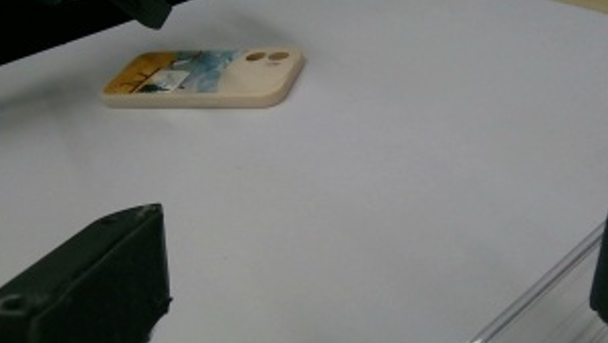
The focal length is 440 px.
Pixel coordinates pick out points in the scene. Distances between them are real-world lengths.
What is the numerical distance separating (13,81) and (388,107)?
40.3 centimetres

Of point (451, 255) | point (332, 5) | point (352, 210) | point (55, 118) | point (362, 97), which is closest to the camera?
point (451, 255)

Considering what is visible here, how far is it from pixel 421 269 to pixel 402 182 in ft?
0.196

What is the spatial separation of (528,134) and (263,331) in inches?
7.40

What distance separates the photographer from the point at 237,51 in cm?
40.0

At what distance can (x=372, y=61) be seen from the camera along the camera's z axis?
1.166 feet

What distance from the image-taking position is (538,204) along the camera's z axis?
21.4 centimetres

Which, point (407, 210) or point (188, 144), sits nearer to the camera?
point (407, 210)

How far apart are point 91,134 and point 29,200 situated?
7.4cm

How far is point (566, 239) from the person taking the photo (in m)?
0.196

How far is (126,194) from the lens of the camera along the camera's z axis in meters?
0.294

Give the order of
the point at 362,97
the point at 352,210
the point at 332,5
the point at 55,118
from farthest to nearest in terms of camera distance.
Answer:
1. the point at 332,5
2. the point at 55,118
3. the point at 362,97
4. the point at 352,210

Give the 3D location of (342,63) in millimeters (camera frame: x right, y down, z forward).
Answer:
(32, -89, 364)

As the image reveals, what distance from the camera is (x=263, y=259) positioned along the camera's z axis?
228mm

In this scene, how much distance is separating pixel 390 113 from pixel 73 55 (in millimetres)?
383

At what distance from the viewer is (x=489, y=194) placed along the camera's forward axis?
22.6cm

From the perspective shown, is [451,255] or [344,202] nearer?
[451,255]

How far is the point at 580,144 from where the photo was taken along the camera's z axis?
23.8cm

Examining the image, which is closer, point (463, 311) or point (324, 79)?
point (463, 311)

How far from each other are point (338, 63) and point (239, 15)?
0.591ft

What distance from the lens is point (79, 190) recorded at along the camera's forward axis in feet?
1.014

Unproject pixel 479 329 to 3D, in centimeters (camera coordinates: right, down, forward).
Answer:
(7.3, 6.6, 17.5)

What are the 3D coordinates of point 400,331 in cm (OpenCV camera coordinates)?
(4.1, 6.8, 18.2)
